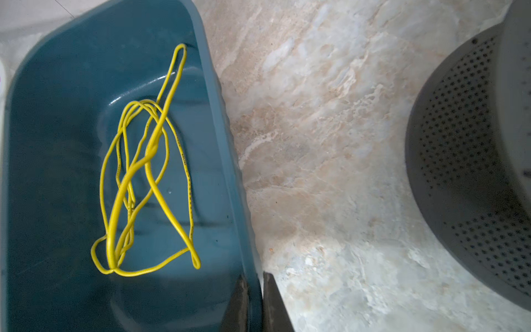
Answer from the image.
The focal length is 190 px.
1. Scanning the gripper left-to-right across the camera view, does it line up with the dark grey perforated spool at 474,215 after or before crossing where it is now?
After.
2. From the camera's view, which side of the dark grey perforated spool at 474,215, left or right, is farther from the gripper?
Right.
